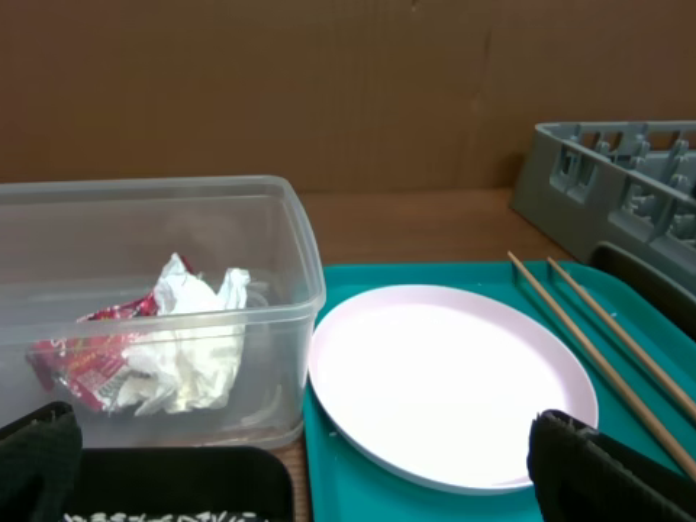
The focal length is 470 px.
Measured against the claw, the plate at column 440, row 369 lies right.
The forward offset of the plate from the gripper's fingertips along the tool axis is 0.197 m.
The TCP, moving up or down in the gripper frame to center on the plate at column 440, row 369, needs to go 0.143 m down.
